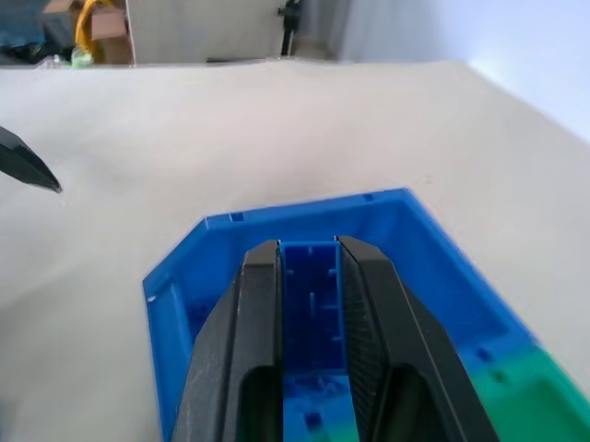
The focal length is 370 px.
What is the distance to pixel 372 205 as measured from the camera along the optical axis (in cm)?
24.6

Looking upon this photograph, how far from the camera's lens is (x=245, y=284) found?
7.1 centimetres

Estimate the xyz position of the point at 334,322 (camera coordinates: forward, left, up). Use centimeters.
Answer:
(9.3, -1.1, -2.6)

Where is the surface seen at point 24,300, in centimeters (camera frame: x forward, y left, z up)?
(24.1, 17.9, -5.4)

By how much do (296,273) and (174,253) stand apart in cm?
13.5

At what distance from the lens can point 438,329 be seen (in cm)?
6.4

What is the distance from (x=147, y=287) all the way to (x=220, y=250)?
0.047 metres

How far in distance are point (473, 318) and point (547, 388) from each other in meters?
0.043

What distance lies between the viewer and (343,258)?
0.088 m

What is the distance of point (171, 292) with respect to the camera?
20.4cm

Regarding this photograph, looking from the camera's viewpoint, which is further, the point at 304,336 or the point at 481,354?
the point at 481,354

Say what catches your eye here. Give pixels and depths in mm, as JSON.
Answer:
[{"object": "small blue block", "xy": [311, 308], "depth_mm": 93}]

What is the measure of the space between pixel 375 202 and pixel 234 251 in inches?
3.91

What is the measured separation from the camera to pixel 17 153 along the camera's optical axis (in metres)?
0.206

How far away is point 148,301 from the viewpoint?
8.19 inches

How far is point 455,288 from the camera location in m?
0.208

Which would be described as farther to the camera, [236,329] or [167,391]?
[167,391]

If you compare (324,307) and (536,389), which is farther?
(536,389)
